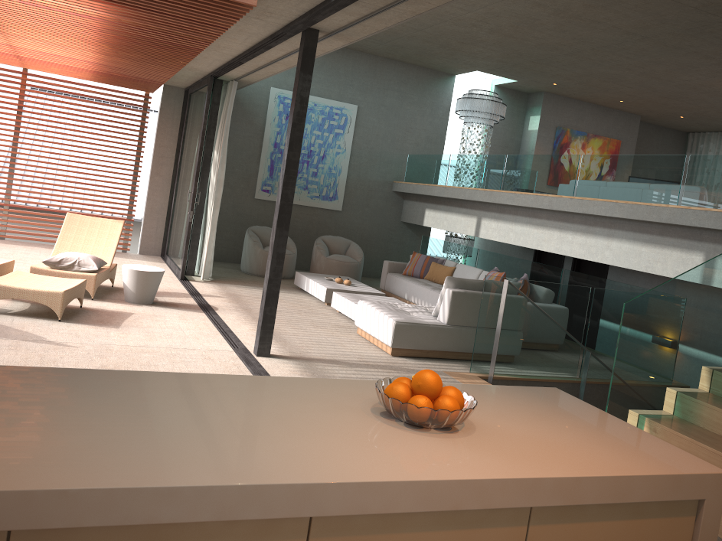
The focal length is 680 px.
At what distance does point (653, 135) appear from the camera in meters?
15.7

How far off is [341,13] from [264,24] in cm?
108

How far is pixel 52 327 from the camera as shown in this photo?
6.08 metres

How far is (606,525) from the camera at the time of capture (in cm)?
193

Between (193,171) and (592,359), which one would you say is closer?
(592,359)

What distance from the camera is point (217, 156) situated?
385 inches

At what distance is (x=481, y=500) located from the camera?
5.68ft

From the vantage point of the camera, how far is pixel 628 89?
1242cm

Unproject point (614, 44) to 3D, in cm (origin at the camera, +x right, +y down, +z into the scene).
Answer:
(368, -327, 960)

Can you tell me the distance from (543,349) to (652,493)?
5.24m

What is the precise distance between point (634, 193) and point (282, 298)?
15.5 feet

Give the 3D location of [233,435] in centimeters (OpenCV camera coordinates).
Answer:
(-32, 41, 174)

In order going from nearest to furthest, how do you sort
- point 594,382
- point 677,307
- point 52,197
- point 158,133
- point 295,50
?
point 677,307 → point 295,50 → point 594,382 → point 158,133 → point 52,197

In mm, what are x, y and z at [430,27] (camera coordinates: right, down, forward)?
(1076, -3744, 10204)

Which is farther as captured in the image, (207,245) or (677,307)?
(207,245)

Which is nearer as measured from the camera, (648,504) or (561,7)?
(648,504)

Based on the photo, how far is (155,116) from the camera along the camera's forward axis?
1935cm

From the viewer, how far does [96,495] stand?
1365mm

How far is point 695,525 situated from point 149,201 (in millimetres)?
10828

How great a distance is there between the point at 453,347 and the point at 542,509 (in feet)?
17.5

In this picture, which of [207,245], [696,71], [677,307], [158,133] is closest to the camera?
[677,307]

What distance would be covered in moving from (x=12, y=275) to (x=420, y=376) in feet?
19.3

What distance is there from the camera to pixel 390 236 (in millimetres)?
13525
